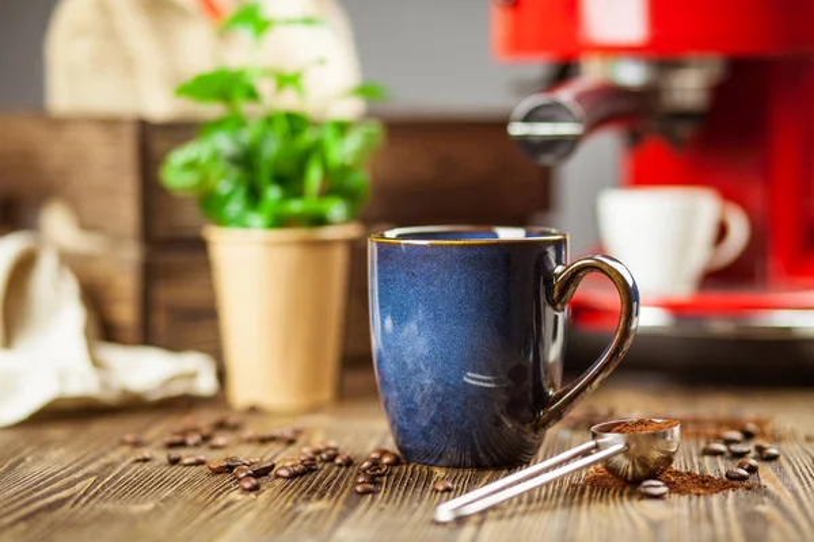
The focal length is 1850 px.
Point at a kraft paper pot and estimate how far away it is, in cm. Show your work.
Location: (281, 312)
Edges: (281, 229), (281, 411)
Size in the image = 411 - 229 = 182 px
Actual size ≈ 10.6 cm
Distance from the camera = focal length · actual size / size in the image = 1850 · 10.6 / 182 = 107.7 cm
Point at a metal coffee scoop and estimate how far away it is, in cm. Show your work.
Location: (598, 449)
Edges: (436, 508), (680, 435)
Size in the image = √((680 - 436)² + (508 - 435)²) = 255 px
Actual size ≈ 11.6 cm
Distance from the camera = focal length · actual size / size in the image = 1850 · 11.6 / 255 = 84.2 cm
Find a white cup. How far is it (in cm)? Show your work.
Location: (670, 235)
Edges: (600, 226), (746, 243)
Size in the image = √((746 - 600)² + (243 - 226)²) = 147 px
Actual size ≈ 8.8 cm
Distance from the camera = focal length · actual size / size in the image = 1850 · 8.8 / 147 = 110.7 cm
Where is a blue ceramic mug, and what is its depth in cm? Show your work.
Location: (480, 338)
Edges: (418, 462), (537, 229)
Size in the image = √((537 - 418)² + (462 - 229)²) = 262 px
Actual size ≈ 12.3 cm
Distance from the camera = focal length · actual size / size in the image = 1850 · 12.3 / 262 = 86.9 cm
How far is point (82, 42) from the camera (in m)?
1.20
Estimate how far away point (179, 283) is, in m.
1.14
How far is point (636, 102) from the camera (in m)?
1.07
